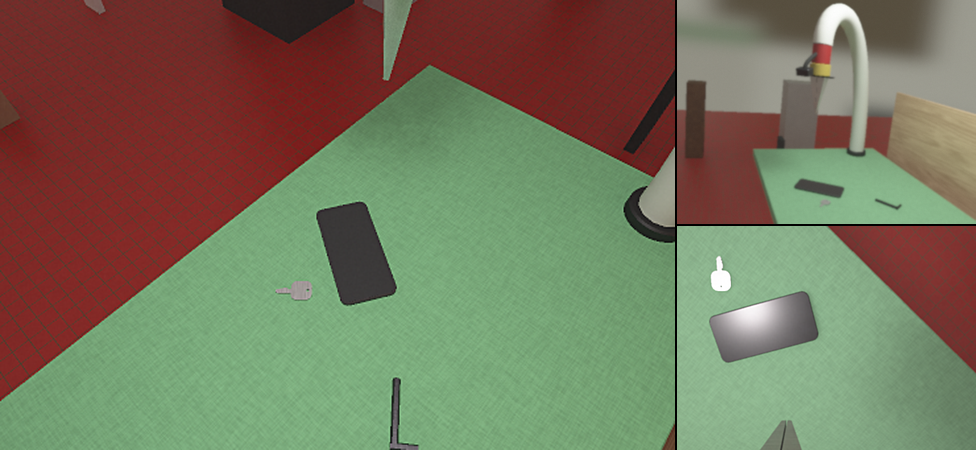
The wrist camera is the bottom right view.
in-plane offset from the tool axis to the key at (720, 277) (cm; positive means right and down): (-11.7, -9.7)
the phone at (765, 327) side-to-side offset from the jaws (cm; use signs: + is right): -5.3
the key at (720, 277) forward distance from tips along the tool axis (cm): 24.9
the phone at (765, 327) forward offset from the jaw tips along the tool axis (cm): 24.0
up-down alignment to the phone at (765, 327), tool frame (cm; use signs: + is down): -2.3
